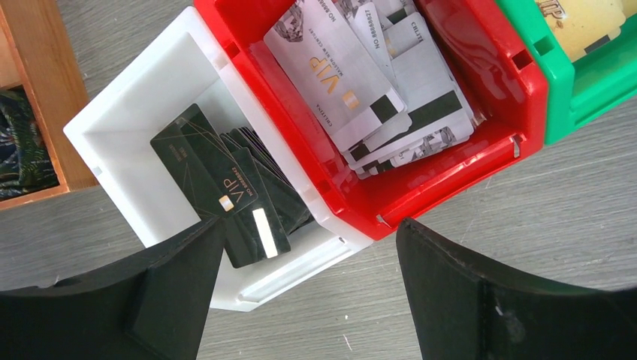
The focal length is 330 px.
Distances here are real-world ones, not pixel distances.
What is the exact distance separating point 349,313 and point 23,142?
28.4 cm

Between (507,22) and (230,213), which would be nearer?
(507,22)

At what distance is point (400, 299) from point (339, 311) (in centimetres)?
5.3

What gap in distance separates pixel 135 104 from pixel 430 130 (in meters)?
0.194

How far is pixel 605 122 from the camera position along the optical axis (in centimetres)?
21.2

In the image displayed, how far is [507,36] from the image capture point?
0.480ft

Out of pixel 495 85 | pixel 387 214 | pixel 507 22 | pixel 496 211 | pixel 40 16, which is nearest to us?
pixel 507 22

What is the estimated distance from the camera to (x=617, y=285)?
0.230m

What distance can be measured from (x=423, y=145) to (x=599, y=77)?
0.097m

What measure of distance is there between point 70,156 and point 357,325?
27.5cm

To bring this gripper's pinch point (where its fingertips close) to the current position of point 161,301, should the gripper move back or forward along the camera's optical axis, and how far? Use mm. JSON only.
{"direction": "back", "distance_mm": 60}

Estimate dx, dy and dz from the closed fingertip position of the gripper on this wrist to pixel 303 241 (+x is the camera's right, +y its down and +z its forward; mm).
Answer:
(-5, 24, 92)

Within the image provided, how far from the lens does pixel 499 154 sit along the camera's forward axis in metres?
0.191

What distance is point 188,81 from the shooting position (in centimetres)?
22.8

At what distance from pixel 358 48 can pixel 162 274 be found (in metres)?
0.175

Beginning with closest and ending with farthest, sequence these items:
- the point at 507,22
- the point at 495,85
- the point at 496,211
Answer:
the point at 507,22 → the point at 495,85 → the point at 496,211

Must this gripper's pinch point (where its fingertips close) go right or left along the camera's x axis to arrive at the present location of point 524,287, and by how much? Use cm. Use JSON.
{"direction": "right", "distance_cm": 4.6}

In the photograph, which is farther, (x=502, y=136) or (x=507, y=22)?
(x=502, y=136)

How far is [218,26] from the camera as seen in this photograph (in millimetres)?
173

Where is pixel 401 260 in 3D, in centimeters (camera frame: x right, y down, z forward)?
(3.8, 3.4, 14.3)

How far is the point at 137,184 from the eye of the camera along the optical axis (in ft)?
0.730

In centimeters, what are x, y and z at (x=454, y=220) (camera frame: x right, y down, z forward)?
(10.6, 2.8, 24.4)

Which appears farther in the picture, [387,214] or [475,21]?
[387,214]

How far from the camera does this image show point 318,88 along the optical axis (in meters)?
0.222

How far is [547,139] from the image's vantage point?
7.34 inches

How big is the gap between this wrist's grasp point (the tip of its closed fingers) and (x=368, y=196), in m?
0.086

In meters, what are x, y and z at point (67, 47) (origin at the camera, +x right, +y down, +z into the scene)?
(-0.213, -0.118, 0.277)
